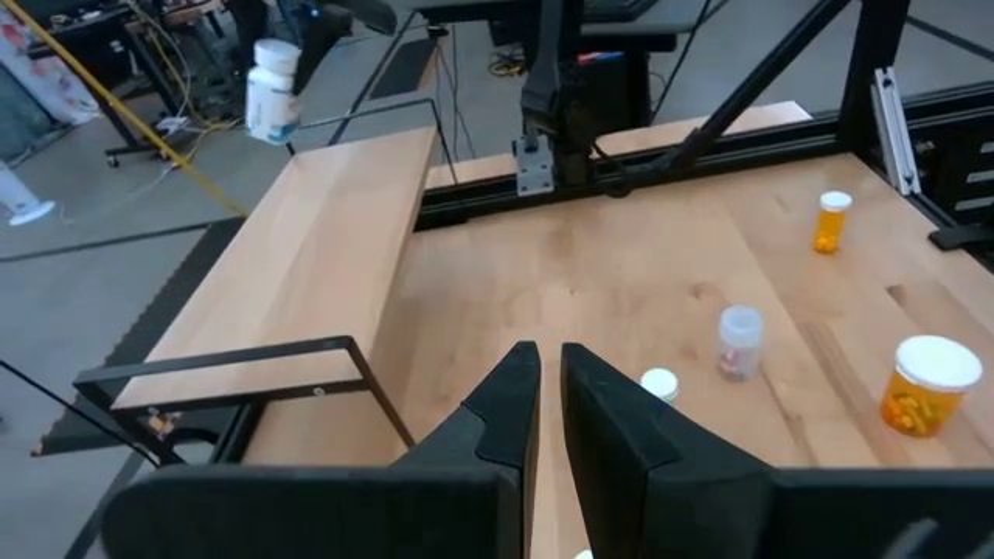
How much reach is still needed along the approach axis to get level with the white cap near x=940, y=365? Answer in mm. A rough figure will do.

199 millimetres

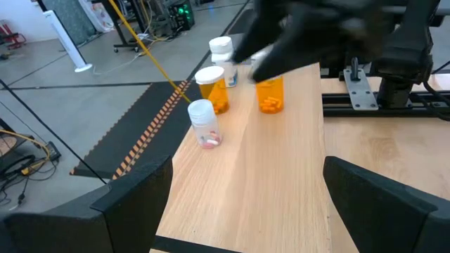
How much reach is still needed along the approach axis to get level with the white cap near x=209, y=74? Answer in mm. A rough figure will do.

250 millimetres

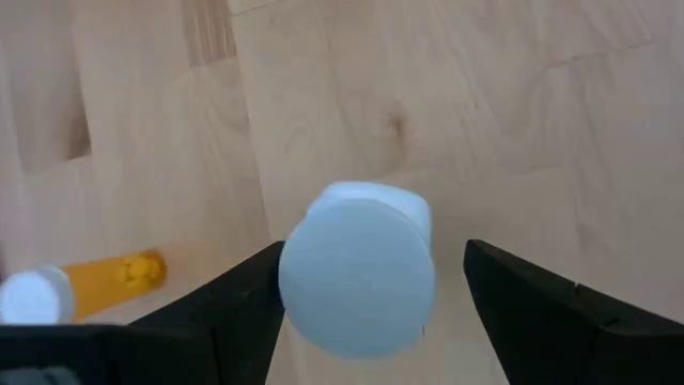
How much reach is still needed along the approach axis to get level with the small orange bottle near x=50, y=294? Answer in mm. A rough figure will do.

7 millimetres

